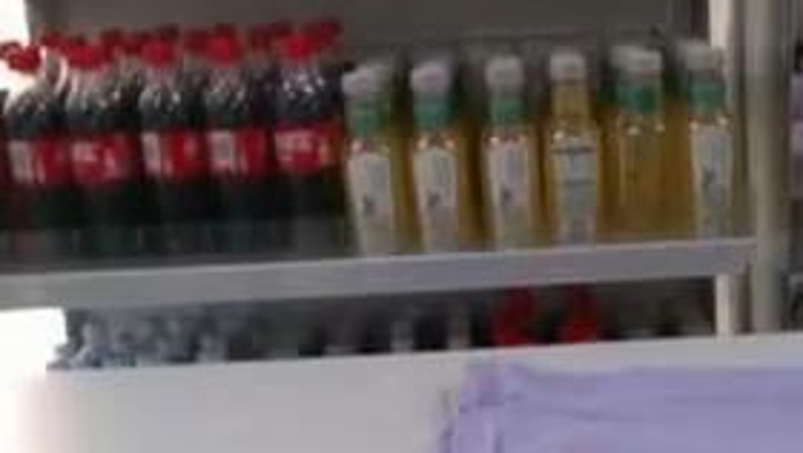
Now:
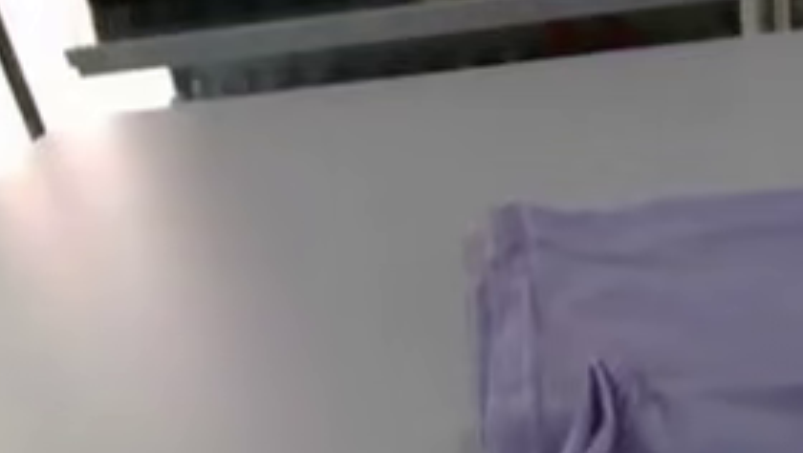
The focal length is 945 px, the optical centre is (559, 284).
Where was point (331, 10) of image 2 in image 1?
[248, 258]
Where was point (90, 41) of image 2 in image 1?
out of view
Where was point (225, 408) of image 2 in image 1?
out of view
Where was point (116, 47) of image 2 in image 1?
out of view
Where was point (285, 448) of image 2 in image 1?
out of view
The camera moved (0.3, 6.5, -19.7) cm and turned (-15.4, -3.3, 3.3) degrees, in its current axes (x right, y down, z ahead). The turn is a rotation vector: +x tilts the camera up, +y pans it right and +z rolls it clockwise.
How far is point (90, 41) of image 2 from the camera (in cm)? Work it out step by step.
In image 1: out of view, so can't triangulate
Depth ≈ 122.0 cm
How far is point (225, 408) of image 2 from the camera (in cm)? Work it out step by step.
In image 1: out of view, so can't triangulate
Depth ≈ 37.2 cm
